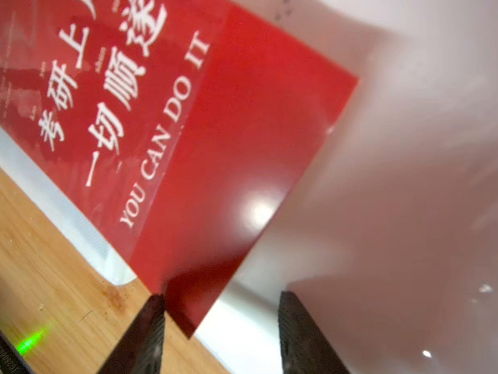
Q: What lateral and vertical jog brings the TCP onto the line toward the red card seen at (170, 108)? Roughly is fine. Tell me briefly.
A: 18 mm left and 60 mm up.
Q: how far till the fingertips are even with the red card seen at (170, 108)
Roughly is fine. Tell me briefly.
A: I'd say 25 mm.
